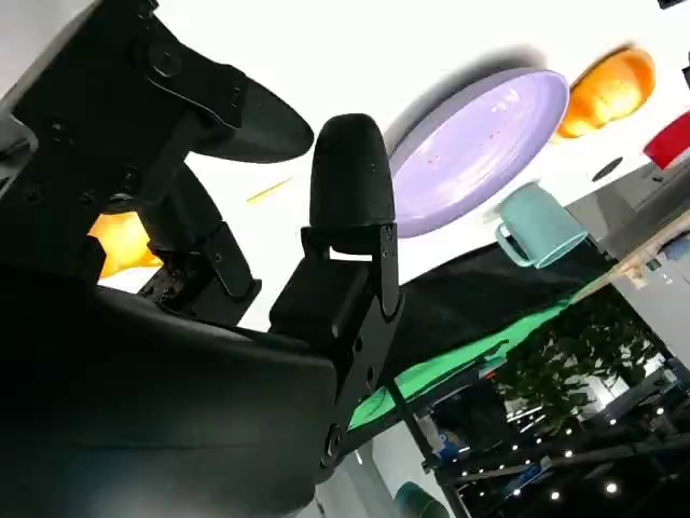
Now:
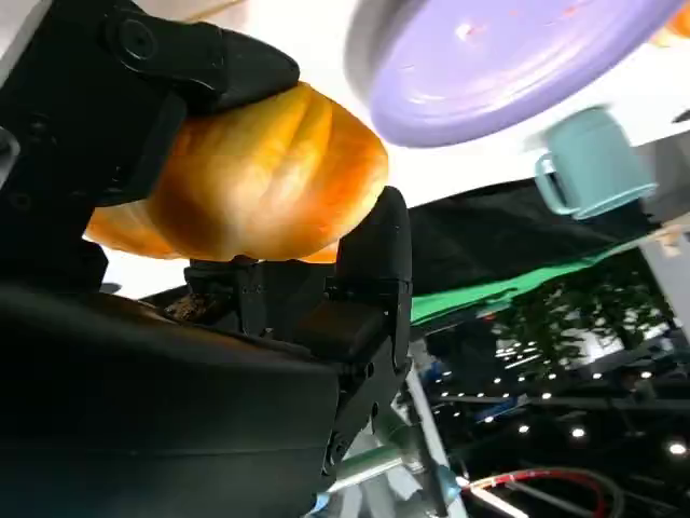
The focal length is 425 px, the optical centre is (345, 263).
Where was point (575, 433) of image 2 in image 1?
[608, 489]
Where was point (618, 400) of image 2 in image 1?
[641, 444]
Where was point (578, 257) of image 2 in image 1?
[555, 301]
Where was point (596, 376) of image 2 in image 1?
[612, 422]
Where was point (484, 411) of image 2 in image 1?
[510, 484]
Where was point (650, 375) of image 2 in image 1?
[664, 410]
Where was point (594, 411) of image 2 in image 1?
[620, 461]
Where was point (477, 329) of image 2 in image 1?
[482, 395]
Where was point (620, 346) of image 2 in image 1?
[625, 385]
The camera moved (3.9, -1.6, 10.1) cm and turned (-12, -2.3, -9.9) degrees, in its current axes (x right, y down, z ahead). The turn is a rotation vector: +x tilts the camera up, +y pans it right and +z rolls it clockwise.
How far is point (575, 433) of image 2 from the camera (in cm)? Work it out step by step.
Match in image 1: (608, 489)
Lens distortion: small
With the camera's turn undone = (608, 489) rotated by (12, 2.3, 9.9) degrees = (573, 428)
Parallax in y = 428 - 433 = -5 px, too small to triangulate
Depth ≈ 465.8 cm
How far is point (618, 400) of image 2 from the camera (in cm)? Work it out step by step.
Match in image 1: (641, 444)
Lens distortion: small
With the camera's turn undone = (641, 444) rotated by (12, 2.3, 9.9) degrees = (617, 396)
Parallax in y = 396 - 400 = -4 px, too small to triangulate
Depth ≈ 446.9 cm
